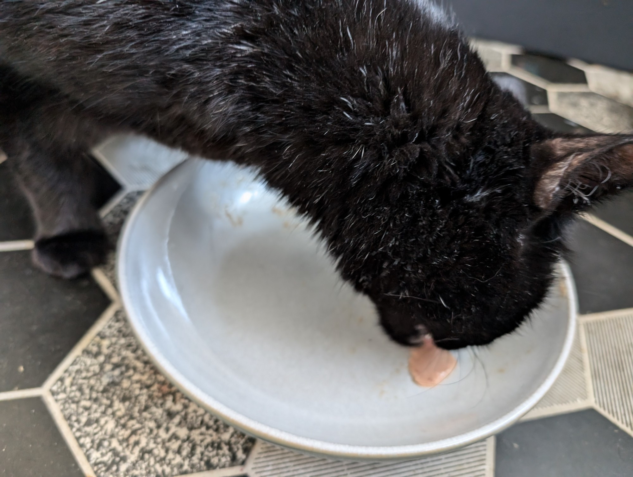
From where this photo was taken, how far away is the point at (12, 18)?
23.4 cm
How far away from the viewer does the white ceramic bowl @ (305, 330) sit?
29.2 cm
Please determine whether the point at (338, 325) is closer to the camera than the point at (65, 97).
no
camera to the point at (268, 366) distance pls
27.7 cm
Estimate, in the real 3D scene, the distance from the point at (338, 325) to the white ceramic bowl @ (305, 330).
1.7 cm
